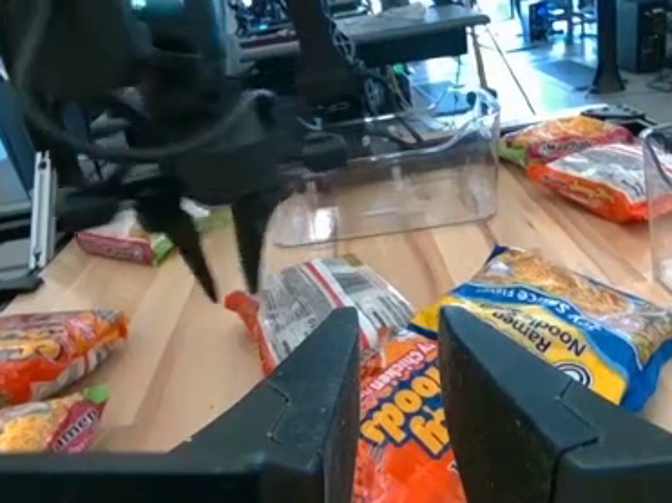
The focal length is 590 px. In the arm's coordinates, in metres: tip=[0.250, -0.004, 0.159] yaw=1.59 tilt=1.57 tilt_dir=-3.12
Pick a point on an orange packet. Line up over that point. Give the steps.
Orange packet: pixel (20, 357)
Going straight down, the gripper lands: below the picture
Offset right in the picture ≈ -0.253 m
Offset up in the picture ≈ 0.236 m
Picture right, in the arm's axes = (cos(yaw), sin(yaw)) = (cos(1.59), sin(1.59)) = (-0.019, 1.000)
Picture up, in the arm's axes = (-sin(yaw), cos(yaw)) = (-1.000, -0.019)
Move = offset right × picture right + offset up × picture up = -0.253 × (-0.019, 1.000) + 0.236 × (-1.000, -0.019) = (-0.231, -0.257) m
Target = tip + move = (0.250, -0.004) + (-0.231, -0.257) = (0.019, -0.261) m
Length of the move = √((-0.231)² + (-0.257)²) = 0.346 m
Lined up to begin with (within 0.02 m)? 0.346 ≥ 0.02, so no
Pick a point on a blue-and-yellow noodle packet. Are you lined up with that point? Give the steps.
Blue-and-yellow noodle packet: pixel (609, 335)
Going straight down, the gripper lands: below the picture
Offset right in the picture ≈ 0.117 m
Offset up in the picture ≈ 0.196 m
Picture right, in the arm's axes = (cos(yaw), sin(yaw)) = (cos(1.59), sin(1.59)) = (-0.019, 1.000)
Picture up, in the arm's axes = (-sin(yaw), cos(yaw)) = (-1.000, -0.019)
Move = offset right × picture right + offset up × picture up = 0.117 × (-0.019, 1.000) + 0.196 × (-1.000, -0.019) = (-0.198, 0.113) m
Target = tip + move = (0.250, -0.004) + (-0.198, 0.113) = (0.052, 0.109) m
Length of the move = √((-0.198)² + 0.113²) = 0.228 m
Lined up (within 0.02 m)? 0.228 ≥ 0.02, so no
